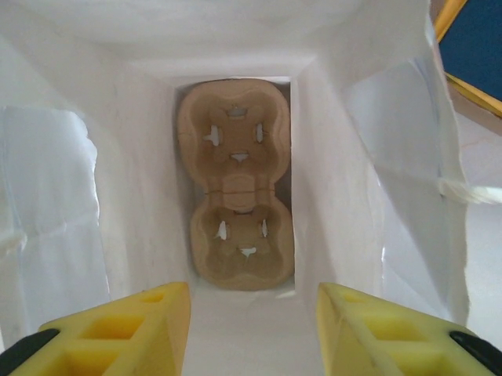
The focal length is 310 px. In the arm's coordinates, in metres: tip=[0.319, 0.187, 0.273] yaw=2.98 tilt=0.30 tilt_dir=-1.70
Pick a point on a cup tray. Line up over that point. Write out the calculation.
Cup tray: at (235, 188)
Spot straight below the gripper: (254, 185)
Error right in the picture: about -0.019 m
Error up in the picture: about -0.003 m
Picture right, in the arm's axes = (cos(yaw), sin(yaw)) = (cos(2.98), sin(2.98)) = (-0.987, 0.161)
Picture up, in the arm's axes = (-sin(yaw), cos(yaw)) = (-0.161, -0.987)
Move = error right * picture right + error up * picture up = -0.019 * (-0.987, 0.161) + (-0.003) * (-0.161, -0.987) = (0.019, 0.000) m
Target = tip + move = (0.319, 0.187) + (0.019, 0.000) = (0.338, 0.187) m
Distance to move = sqrt(0.019^2 + 0.000^2) = 0.019 m
Already lined up (within 0.02 m)? 0.019 < 0.02, so yes
